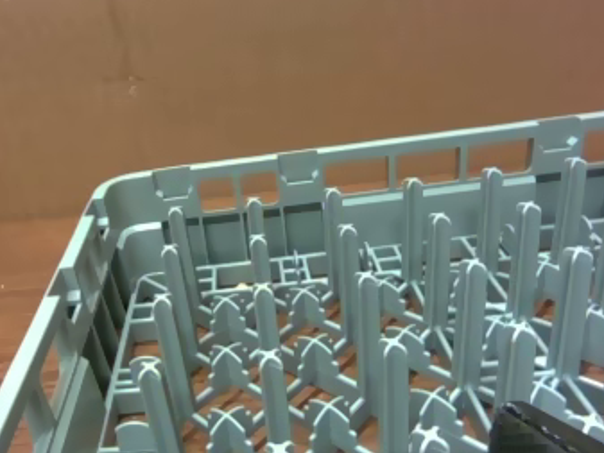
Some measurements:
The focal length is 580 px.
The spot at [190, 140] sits 591 millimeters from the camera.
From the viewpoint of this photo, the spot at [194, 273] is 435 millimeters away.
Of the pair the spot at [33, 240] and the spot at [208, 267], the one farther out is the spot at [33, 240].
